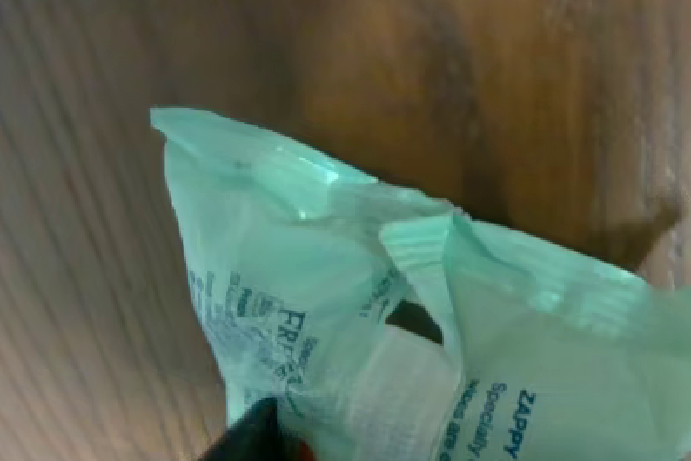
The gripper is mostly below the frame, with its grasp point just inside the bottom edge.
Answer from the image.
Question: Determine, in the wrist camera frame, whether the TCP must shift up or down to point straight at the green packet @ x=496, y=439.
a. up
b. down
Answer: a. up

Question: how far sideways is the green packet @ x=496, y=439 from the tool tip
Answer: 10 millimeters to the right.

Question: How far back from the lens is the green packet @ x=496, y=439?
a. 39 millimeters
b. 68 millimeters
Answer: b. 68 millimeters

